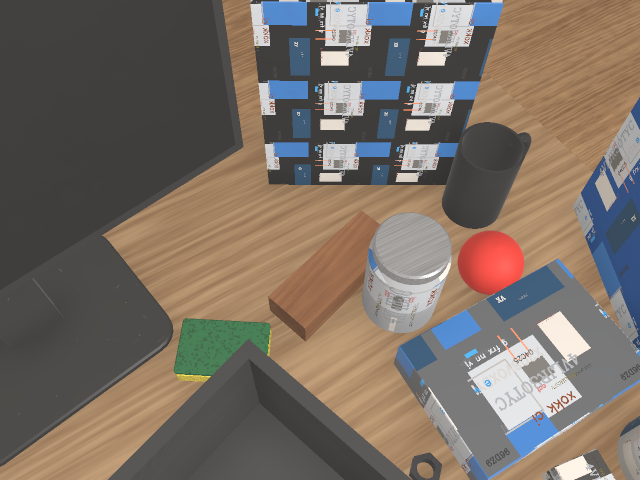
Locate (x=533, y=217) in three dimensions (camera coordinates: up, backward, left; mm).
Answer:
(26, -718, -245)

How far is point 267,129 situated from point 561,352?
0.364 meters

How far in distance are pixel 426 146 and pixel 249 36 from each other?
1370mm

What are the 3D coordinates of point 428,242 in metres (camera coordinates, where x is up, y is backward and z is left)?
(-0.002, -0.560, -0.097)

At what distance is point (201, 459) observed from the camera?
558 mm

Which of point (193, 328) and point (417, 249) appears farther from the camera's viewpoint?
point (193, 328)

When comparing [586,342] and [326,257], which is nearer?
[586,342]

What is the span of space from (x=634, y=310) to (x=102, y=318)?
53.2 cm

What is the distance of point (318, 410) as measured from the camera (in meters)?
0.478

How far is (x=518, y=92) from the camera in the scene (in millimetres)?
1790

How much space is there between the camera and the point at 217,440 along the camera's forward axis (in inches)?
22.14

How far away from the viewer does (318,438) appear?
0.520 m

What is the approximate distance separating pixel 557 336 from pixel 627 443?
0.355ft

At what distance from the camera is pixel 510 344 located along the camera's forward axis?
1.920ft

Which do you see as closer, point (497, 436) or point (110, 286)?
point (497, 436)

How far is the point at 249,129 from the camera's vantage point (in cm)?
78.4

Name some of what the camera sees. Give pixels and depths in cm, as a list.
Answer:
- sponge (214, 345): 60.6 cm
- nut (428, 460): 56.5 cm

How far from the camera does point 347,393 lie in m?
0.607
